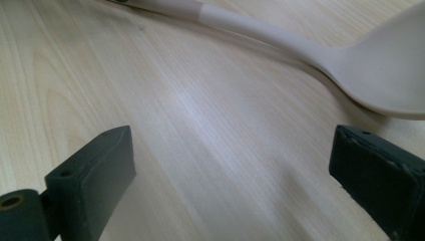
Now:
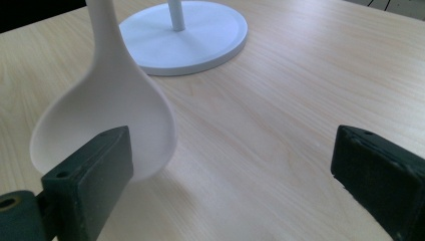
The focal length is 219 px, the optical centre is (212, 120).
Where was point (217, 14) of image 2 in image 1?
out of view
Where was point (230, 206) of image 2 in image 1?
[233, 78]
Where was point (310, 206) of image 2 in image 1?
[320, 88]
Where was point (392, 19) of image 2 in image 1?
out of view
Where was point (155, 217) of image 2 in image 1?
[153, 79]
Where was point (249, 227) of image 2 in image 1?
[251, 98]
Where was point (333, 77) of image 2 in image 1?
out of view
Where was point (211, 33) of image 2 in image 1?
out of view
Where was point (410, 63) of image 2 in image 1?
out of view
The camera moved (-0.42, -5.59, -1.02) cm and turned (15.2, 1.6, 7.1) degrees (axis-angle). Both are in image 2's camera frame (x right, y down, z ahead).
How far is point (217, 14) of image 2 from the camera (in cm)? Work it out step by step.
Same point in image 1: out of view, so can't triangulate
Depth ≈ 36.4 cm
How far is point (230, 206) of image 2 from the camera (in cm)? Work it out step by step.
Same point in image 1: (233, 78)
Lens distortion: small
Corrected for the turn = (233, 78) rotated by (-15.2, -1.6, -7.1) degrees = (225, 135)
Parallax in y = 135 − 206 = -71 px
Pixels from centre = 135 − 120 = 15 px
Depth = (focal length × move down − pixels from centre × move ahead) ÷ parallax = (219 × (-5.59) − 15 × (-1.02)) ÷ (-71) = (-1224.21 − (-15.3)) ÷ (-71) = -1208.91 ÷ (-71) = 17.0 cm
